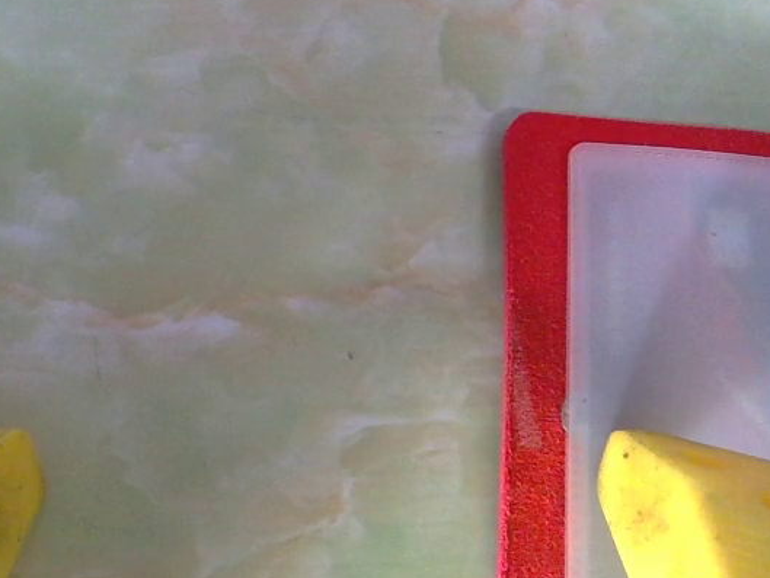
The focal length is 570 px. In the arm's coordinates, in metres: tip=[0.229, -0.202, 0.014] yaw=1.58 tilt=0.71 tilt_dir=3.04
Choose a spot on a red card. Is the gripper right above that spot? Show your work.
Red card: at (668, 155)
Where the gripper would land: (313, 421)
Offset right in the image ~ 0.069 m
Offset up in the image ~ 0.050 m
Image right, in the arm's axes = (cos(yaw), sin(yaw)) = (cos(1.58), sin(1.58)) = (-0.009, 1.000)
Image up, in the arm's axes = (-sin(yaw), cos(yaw)) = (-1.000, -0.009)
Move = offset right * image right + offset up * image up = 0.069 * (-0.009, 1.000) + 0.050 * (-1.000, -0.009) = (-0.051, 0.069) m
Goal = tip + move = (0.229, -0.202) + (-0.051, 0.069) = (0.178, -0.133) m
Length of the move = sqrt((-0.051)**2 + 0.069**2) = 0.086 m
Lined up (within 0.02 m)? 0.086 >= 0.02, so no
